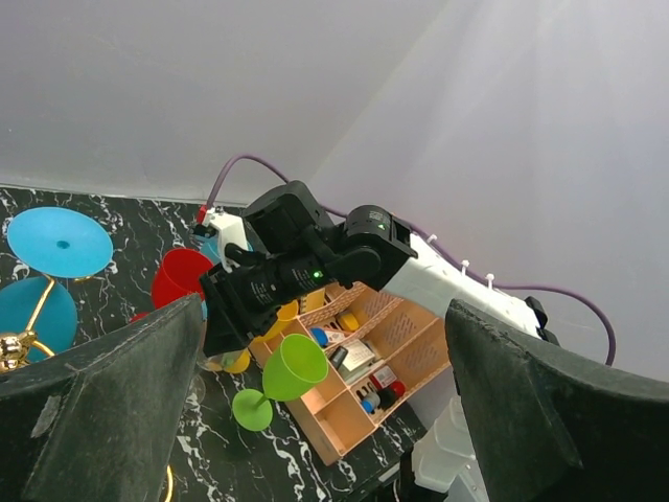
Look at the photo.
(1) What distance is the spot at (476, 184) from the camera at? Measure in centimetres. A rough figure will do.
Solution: 87 cm.
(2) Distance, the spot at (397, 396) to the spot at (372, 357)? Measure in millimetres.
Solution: The distance is about 103 mm.
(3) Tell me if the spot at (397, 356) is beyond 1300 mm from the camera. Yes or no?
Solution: No.
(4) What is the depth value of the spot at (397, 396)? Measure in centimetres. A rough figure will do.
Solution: That's 89 cm.
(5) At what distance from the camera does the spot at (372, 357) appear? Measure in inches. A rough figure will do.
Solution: Estimated at 35 in.
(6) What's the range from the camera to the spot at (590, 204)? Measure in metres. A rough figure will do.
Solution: The spot at (590, 204) sits about 0.72 m away.
